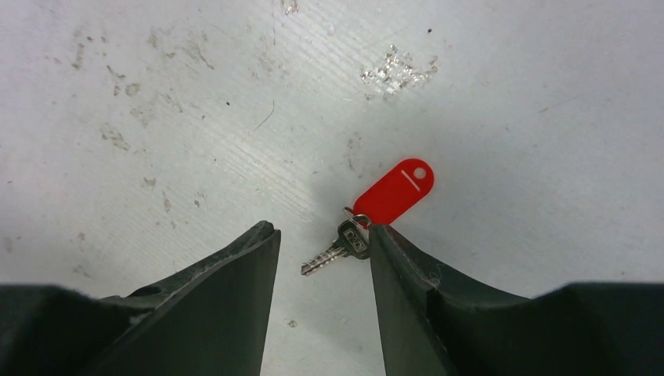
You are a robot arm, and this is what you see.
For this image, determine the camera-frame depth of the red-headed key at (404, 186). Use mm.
181 mm
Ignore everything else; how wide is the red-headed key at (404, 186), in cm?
2.2 cm
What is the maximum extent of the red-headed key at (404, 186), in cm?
4.2 cm
